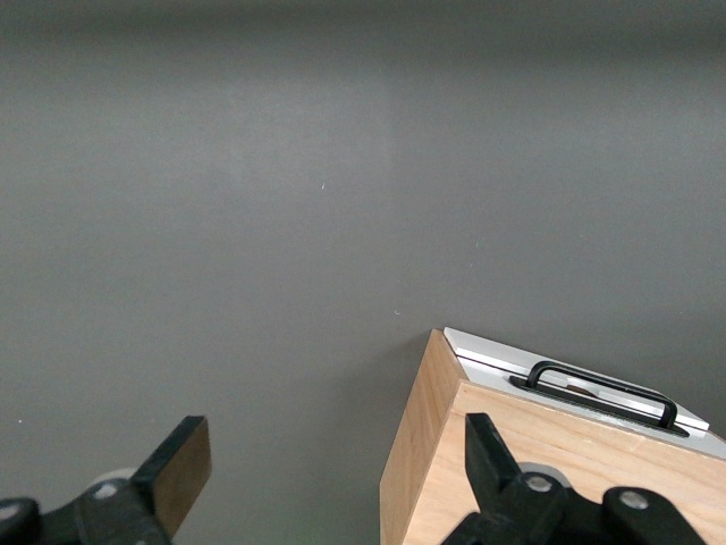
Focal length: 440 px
> If I'm looking through this camera, how far away is the box near (556, 444)? Not visible? Then just say "not visible".
~42.7 cm
> Distance, point (454, 168) to point (450, 203)?
~4.8 cm
